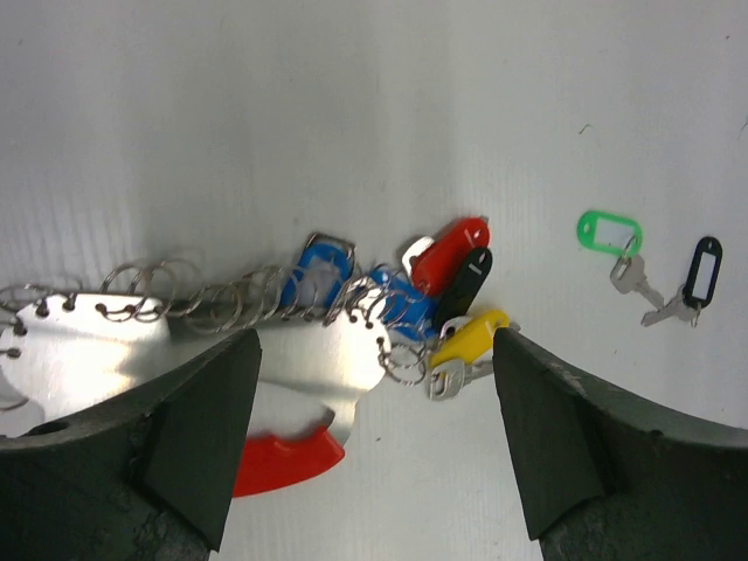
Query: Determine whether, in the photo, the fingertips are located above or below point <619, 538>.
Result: The fingertips appear above point <619, 538> in the photo.
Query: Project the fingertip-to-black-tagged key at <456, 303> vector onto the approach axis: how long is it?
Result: Something like 5.3 cm.
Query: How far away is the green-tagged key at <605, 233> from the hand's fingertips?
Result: Close to 18.0 cm.
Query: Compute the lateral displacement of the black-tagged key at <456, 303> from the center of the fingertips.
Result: Should be 4.0 cm to the right.
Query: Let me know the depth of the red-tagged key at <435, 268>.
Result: Looks like 21.9 cm.
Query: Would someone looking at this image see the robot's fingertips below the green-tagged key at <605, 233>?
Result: Yes.
